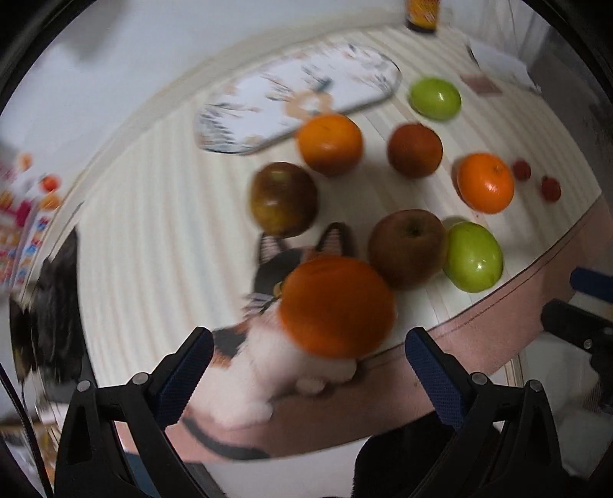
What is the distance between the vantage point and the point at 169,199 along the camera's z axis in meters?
0.261

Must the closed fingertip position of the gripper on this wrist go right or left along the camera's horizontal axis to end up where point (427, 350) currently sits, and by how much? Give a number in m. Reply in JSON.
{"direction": "right", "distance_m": 0.052}

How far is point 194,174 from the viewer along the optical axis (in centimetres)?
25.9

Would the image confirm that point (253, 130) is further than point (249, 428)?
Yes

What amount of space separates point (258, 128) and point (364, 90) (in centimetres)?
13.5

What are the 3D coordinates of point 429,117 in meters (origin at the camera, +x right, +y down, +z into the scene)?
(0.128, -0.151, 0.189)

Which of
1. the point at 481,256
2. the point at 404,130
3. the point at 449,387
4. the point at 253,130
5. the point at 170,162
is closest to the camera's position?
the point at 449,387

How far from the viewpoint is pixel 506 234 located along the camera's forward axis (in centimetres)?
17.1

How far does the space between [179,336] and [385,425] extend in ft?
0.764

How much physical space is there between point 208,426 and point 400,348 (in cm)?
22.5

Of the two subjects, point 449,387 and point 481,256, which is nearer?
point 449,387

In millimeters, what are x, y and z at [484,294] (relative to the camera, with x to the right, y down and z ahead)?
(161, 31, 169)

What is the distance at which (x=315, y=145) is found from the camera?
179 millimetres

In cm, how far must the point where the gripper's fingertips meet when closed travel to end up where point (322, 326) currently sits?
1.0

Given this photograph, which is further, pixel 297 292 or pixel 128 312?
pixel 128 312

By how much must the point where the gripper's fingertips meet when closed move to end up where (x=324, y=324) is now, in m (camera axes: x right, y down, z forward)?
(0.010, 0.003, 0.003)

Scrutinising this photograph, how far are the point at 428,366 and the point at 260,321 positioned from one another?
0.519ft

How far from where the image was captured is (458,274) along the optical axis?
5.69 inches

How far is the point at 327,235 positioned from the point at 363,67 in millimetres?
233

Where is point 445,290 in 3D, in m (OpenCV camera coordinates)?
(0.120, 0.027, 0.179)

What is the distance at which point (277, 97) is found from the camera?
0.806 feet

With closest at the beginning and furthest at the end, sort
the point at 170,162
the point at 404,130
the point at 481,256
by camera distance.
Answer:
the point at 481,256, the point at 404,130, the point at 170,162

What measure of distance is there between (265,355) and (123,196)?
1.132ft

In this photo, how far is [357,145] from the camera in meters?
0.182

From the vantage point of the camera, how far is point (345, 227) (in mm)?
207

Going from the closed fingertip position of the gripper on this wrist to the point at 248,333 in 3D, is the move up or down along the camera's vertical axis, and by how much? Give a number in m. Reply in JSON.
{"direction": "down", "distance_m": 0.035}

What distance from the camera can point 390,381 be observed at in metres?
0.175
